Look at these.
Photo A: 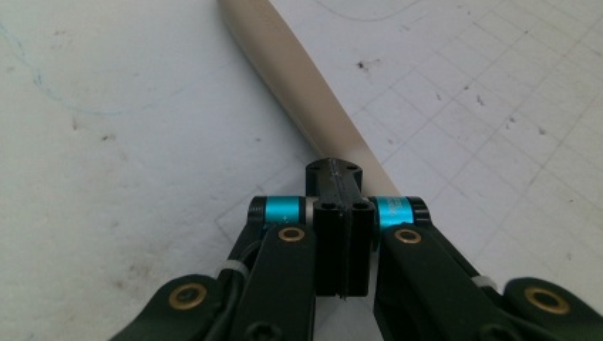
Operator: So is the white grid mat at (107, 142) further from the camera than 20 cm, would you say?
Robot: No.
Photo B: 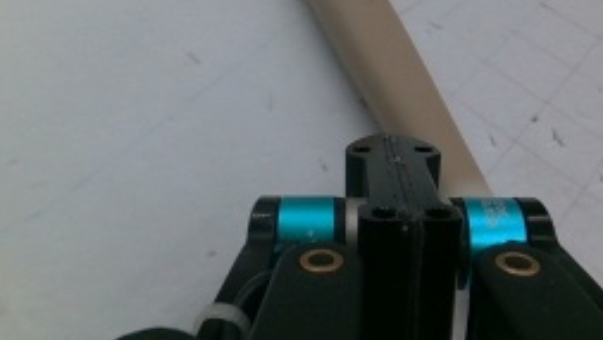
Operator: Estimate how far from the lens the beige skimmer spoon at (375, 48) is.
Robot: 14.9 cm.
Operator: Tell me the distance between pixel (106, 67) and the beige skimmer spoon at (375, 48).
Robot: 8.4 cm.
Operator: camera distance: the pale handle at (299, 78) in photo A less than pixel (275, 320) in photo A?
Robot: No.
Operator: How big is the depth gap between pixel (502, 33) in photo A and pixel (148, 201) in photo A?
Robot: 6.4 cm.
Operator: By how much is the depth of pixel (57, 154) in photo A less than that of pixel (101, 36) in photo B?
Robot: 5.8 cm.
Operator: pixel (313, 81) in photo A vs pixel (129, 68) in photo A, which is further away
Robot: Pixel (129, 68) in photo A.
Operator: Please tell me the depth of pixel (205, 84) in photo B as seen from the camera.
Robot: 16.2 cm.
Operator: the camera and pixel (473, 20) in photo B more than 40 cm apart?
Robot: No.
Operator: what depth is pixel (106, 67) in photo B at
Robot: 16.5 cm.
